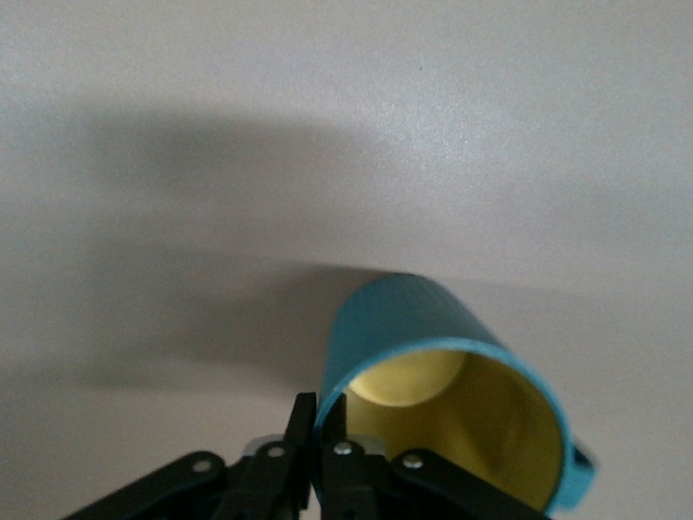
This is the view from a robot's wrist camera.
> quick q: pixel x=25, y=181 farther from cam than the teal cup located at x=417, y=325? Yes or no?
Yes
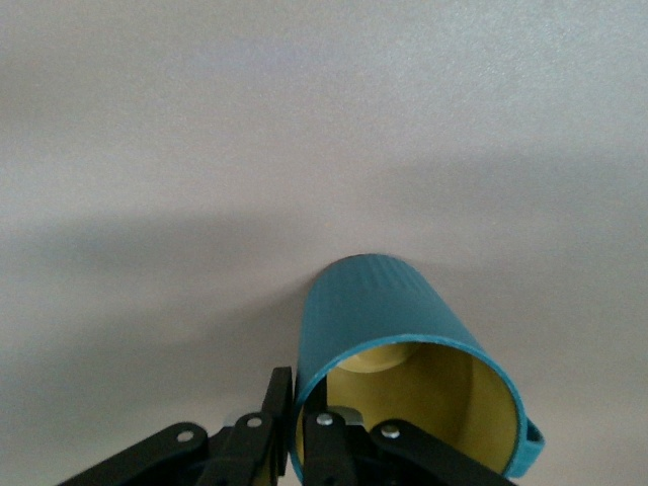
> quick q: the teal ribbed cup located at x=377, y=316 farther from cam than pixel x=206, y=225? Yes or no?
No
